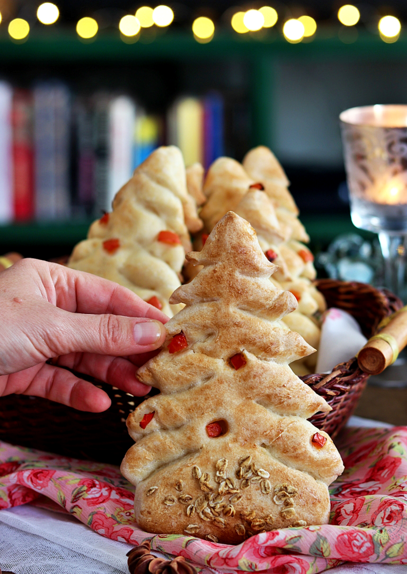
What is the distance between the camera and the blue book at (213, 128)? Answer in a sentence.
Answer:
It's about 135 cm away.
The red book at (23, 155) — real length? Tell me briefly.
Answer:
Around 19 cm, longest side.
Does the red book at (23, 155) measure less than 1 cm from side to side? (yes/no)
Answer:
no
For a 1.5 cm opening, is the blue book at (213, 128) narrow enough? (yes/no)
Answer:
no
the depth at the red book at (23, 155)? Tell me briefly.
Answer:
132 cm from the camera.
